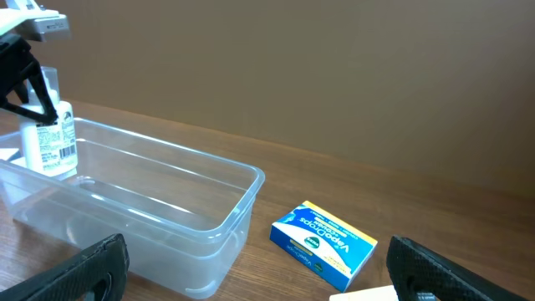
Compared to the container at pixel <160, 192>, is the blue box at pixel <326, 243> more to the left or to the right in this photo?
right

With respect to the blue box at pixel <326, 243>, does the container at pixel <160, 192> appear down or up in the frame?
up

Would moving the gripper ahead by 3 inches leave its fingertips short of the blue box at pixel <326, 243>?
yes

